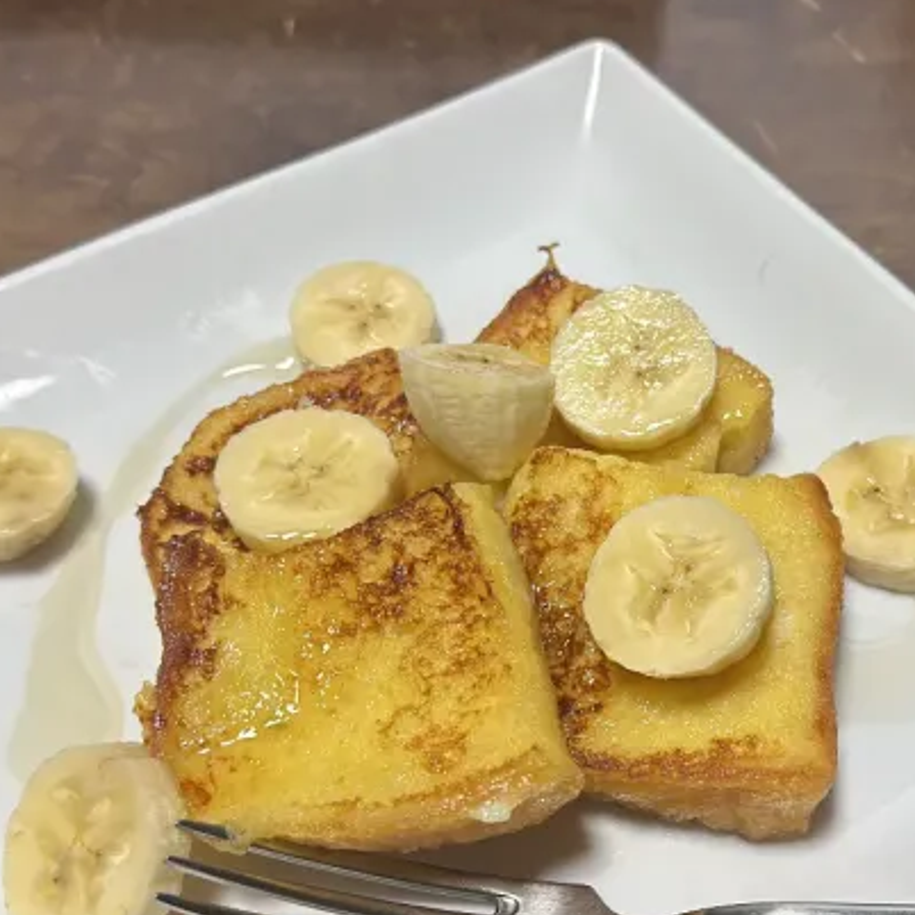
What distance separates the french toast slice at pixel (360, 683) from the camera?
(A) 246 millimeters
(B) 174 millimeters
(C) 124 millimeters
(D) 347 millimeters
(A)
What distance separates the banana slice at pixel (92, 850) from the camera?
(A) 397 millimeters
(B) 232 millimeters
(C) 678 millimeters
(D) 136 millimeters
(B)
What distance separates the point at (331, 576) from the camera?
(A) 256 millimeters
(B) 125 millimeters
(A)
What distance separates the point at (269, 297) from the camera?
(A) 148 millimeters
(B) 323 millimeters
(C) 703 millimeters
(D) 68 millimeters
(B)
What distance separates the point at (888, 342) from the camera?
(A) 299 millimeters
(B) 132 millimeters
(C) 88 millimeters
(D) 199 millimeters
(A)
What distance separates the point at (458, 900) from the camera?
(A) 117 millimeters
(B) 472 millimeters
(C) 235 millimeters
(C)
